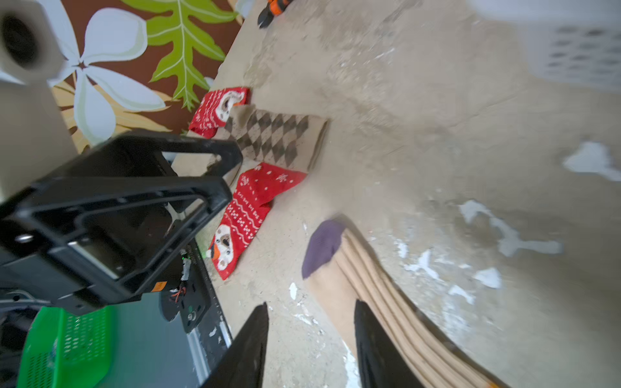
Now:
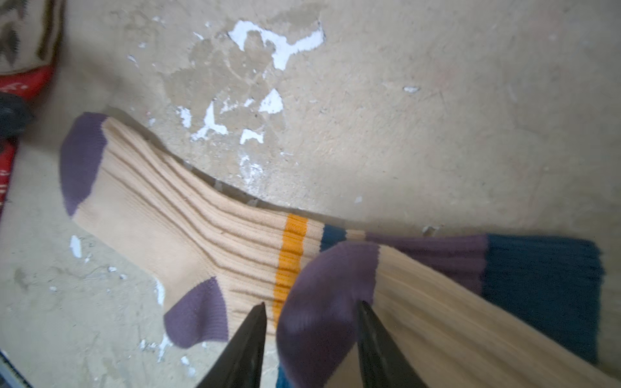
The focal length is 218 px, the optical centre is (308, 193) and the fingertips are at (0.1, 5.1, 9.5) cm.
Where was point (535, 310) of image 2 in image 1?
out of view
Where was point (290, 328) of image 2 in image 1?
out of view
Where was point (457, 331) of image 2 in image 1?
out of view
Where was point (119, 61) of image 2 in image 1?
[356, 186]
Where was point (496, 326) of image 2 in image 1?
out of view
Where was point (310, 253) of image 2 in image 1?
out of view
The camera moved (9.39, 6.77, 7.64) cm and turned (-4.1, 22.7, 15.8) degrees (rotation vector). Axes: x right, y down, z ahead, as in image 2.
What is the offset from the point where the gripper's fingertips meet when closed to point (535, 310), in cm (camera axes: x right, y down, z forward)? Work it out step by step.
Same point in image 1: out of view, so can't triangulate
Estimated depth: about 9.3 cm
Right of the camera: about 9.7 cm
Down from the camera: about 4.7 cm
Offset = (right, down, depth) - fingertips = (9.7, 4.7, 9.3) - (0.1, 5.1, 9.5) = (9.6, -0.4, -0.2) cm
Between the fingers? no
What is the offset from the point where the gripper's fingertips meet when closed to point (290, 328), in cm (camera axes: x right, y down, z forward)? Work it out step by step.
Same point in image 1: out of view, so can't triangulate
Estimated depth: about 9.4 cm
Right of the camera: about -0.8 cm
Down from the camera: about 5.4 cm
Offset = (right, down, depth) - fingertips = (-0.8, 5.4, 9.4) - (0.1, 5.1, 9.5) = (-0.9, 0.3, -0.1) cm
Between the fingers? yes
